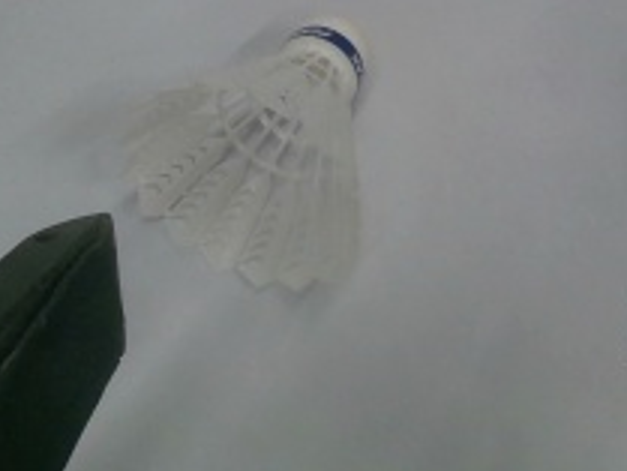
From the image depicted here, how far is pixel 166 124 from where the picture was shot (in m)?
0.191

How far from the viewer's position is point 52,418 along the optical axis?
2.99 inches

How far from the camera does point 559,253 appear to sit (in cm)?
21.8

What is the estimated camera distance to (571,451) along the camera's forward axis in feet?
0.648

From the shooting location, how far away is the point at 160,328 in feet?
0.570

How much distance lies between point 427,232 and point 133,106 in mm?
98

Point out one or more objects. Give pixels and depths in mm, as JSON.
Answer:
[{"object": "white shuttlecock", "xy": [271, 157], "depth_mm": 198}]

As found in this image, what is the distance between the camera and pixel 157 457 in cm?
16.5

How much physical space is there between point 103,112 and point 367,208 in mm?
83

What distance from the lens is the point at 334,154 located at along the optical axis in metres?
0.205

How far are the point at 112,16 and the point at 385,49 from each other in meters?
0.091

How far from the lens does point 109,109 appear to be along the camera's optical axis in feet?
0.616

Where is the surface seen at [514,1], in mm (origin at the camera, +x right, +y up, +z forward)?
(78, 91, 248)

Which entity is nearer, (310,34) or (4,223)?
(4,223)

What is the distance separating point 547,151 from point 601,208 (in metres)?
0.028

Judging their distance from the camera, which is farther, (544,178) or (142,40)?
(544,178)

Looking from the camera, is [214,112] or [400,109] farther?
[400,109]

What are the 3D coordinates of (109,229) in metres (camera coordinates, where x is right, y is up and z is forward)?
(-0.029, 0.001, 0.093)
